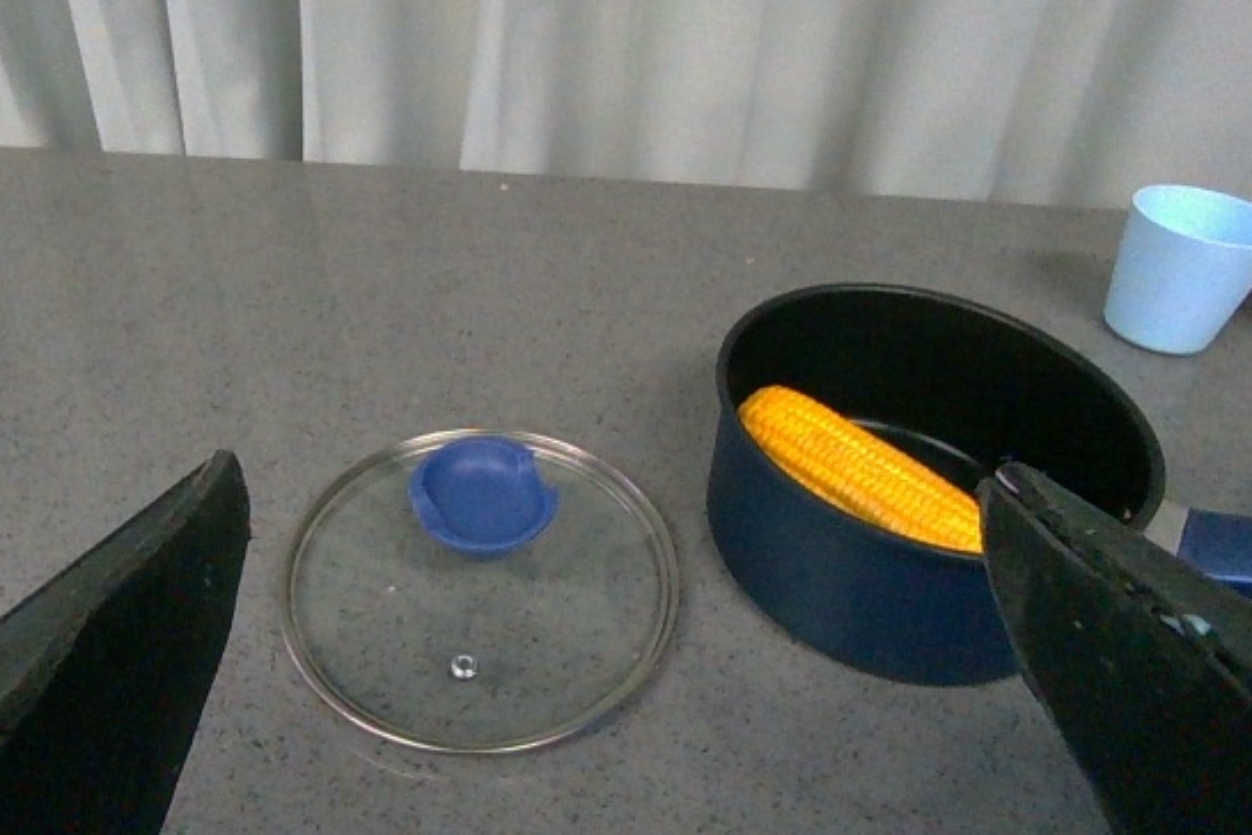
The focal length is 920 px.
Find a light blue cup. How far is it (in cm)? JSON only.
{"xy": [1188, 251], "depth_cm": 51.2}
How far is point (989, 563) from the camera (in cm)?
9.9
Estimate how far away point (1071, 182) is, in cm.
73.5
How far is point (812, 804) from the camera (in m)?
0.313
